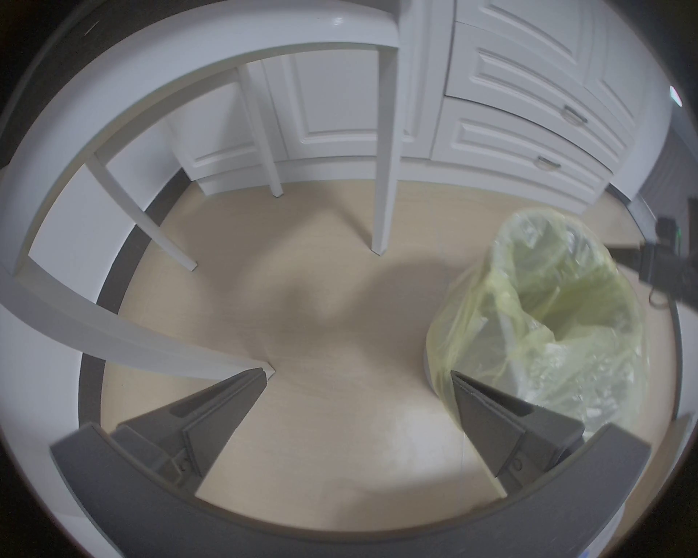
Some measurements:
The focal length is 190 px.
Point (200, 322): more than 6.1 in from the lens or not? yes
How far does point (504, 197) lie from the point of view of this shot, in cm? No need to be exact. 49 cm
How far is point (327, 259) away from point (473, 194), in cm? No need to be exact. 50 cm
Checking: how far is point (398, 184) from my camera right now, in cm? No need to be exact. 53 cm
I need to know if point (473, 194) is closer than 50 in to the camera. yes
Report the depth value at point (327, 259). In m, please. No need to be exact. 0.41 m
